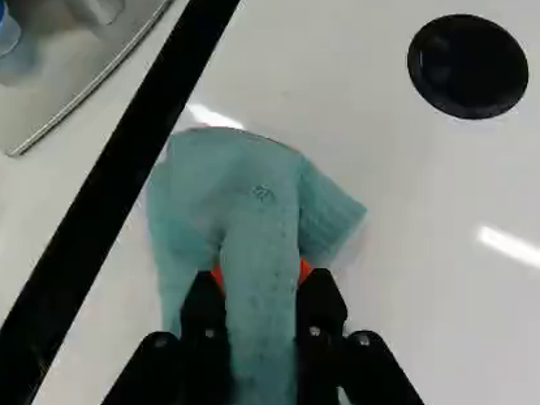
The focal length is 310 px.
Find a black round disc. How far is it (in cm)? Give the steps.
Pixel: (467, 67)
Endpoints: (407, 67), (527, 67)
Apparent size = 527 − 407 = 120 px
True size ≈ 9.0 cm
Depth = focal length × true size ÷ apparent size = 310 × 9.0 ÷ 120 = 23.2 cm
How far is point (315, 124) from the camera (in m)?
0.227
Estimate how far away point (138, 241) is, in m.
0.213
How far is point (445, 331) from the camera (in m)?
0.195
